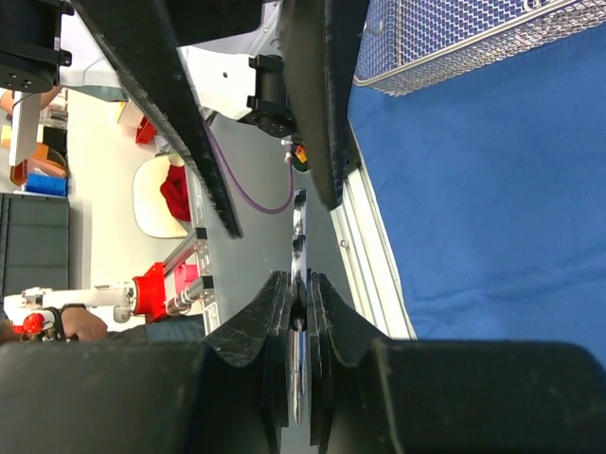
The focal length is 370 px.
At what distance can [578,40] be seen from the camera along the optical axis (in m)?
0.30

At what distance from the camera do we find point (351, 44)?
109mm

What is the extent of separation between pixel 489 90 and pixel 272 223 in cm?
40.4

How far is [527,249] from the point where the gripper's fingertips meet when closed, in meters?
0.27

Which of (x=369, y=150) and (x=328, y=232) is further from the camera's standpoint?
(x=328, y=232)

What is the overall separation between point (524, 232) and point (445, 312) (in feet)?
0.37

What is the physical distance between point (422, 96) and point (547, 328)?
26.6cm

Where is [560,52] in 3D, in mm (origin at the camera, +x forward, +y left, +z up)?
(310, -218, 146)

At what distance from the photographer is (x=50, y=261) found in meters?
1.85

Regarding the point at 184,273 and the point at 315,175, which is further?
the point at 184,273

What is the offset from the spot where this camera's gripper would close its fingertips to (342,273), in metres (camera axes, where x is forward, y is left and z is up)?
(0.367, -0.060, -0.048)

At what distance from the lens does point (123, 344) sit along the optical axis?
0.03 metres

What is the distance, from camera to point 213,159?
0.11 m

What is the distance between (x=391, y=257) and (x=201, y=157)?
0.37 m

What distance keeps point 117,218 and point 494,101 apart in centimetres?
215.5

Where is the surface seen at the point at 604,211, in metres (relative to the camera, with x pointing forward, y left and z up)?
(0.281, -0.231, 0.011)

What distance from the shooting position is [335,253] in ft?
1.74

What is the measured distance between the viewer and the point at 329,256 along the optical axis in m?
0.54

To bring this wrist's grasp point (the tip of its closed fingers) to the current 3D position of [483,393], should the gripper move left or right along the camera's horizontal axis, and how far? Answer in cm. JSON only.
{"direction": "right", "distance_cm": 1.8}

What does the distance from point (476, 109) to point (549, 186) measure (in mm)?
106

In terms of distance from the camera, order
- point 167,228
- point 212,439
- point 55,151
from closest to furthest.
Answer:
1. point 212,439
2. point 167,228
3. point 55,151

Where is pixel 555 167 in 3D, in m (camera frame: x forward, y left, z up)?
(0.309, -0.213, 0.049)

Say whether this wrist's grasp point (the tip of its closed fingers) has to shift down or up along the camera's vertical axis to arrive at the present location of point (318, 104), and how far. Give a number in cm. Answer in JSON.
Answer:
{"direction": "up", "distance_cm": 5.8}

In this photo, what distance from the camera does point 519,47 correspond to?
325 millimetres

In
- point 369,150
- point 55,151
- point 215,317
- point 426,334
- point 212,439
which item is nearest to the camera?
point 212,439

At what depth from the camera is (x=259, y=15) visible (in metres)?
0.15

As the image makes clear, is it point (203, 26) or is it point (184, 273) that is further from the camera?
point (184, 273)
